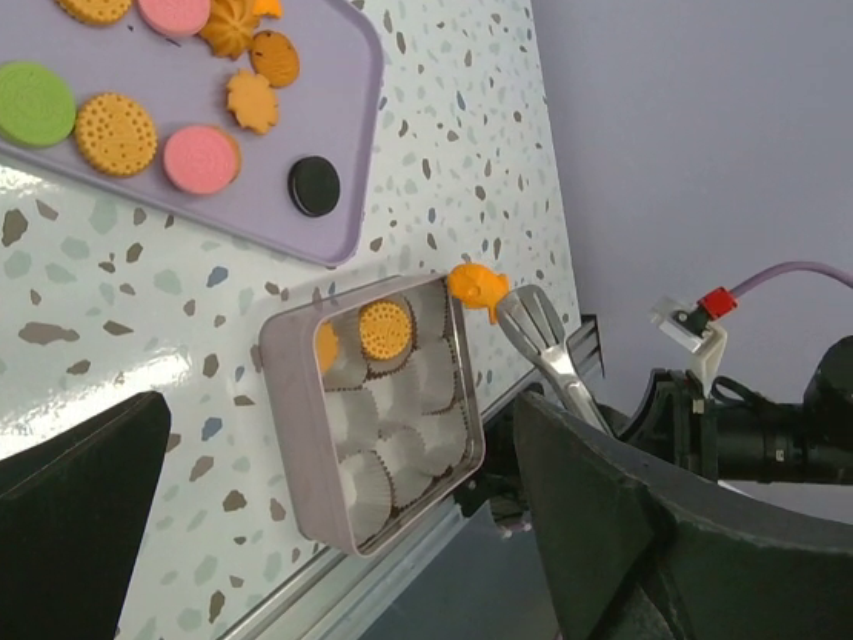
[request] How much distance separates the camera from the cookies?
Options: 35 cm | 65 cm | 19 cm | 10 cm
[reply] 35 cm
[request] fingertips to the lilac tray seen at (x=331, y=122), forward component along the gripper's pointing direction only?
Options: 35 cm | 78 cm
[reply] 35 cm
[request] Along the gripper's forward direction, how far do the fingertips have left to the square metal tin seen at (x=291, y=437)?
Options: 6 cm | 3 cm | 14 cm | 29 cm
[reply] 14 cm
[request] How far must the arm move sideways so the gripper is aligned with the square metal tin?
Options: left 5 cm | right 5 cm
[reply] left 5 cm
